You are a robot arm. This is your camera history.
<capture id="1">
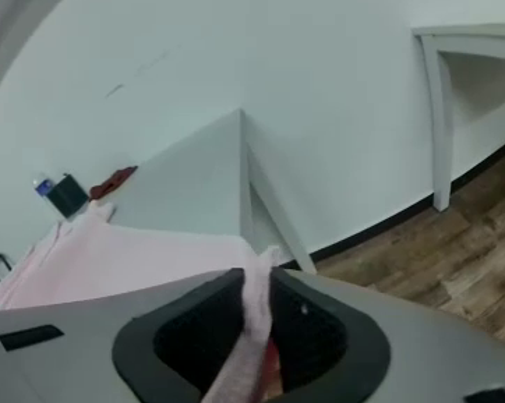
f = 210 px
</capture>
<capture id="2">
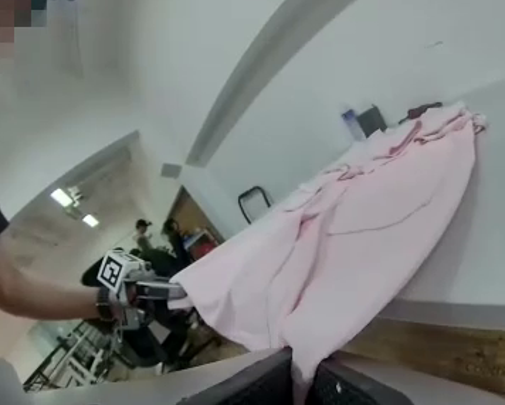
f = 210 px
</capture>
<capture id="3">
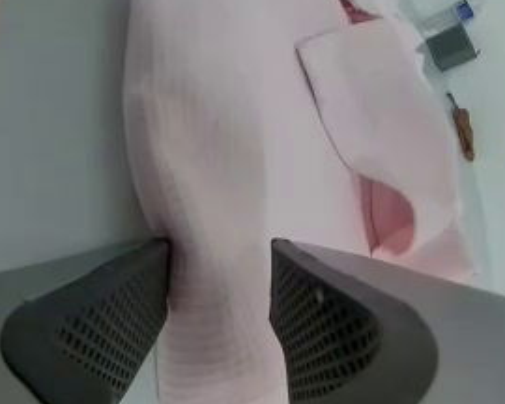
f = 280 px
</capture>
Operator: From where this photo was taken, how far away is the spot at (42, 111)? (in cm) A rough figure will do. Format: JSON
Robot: {"value_cm": 8}
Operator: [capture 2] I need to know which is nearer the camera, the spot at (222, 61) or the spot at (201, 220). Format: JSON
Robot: {"value": "spot at (222, 61)"}
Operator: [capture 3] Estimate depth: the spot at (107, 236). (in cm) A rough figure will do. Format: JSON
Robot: {"value_cm": 10}
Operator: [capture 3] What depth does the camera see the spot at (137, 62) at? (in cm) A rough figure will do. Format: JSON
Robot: {"value_cm": 11}
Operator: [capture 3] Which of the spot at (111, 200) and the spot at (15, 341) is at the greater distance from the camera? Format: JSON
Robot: {"value": "spot at (111, 200)"}
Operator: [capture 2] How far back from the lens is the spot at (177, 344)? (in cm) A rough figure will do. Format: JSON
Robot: {"value_cm": 129}
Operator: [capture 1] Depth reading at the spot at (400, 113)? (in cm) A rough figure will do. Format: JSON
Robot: {"value_cm": 56}
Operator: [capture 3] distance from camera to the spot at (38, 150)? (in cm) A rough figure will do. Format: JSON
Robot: {"value_cm": 8}
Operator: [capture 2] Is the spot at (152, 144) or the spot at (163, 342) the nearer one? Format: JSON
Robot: {"value": "spot at (163, 342)"}
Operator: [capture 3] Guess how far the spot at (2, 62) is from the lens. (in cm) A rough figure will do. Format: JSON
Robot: {"value_cm": 7}
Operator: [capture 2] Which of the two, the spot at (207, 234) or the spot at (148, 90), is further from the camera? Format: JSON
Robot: {"value": "spot at (207, 234)"}
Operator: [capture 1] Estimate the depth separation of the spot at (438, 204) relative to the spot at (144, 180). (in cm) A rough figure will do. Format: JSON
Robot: {"value_cm": 30}
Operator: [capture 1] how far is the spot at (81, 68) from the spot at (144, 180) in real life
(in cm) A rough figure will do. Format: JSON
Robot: {"value_cm": 40}
